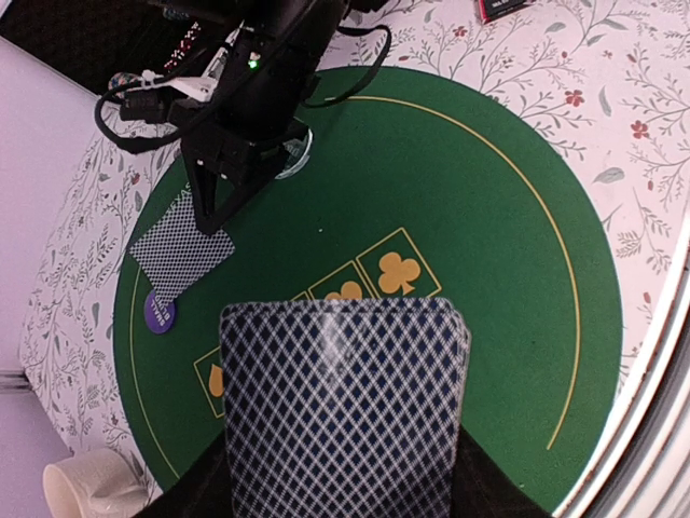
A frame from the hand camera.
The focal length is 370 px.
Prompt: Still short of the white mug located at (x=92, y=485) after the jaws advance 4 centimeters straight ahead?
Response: yep

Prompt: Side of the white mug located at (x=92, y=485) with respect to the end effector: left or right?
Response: To line up with the white mug located at (x=92, y=485), the gripper must shift left.

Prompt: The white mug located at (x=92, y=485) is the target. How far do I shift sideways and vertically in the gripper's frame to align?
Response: To center the white mug located at (x=92, y=485) on the tool axis, the gripper moves 25.6 centimeters to the left and 23.9 centimeters down.

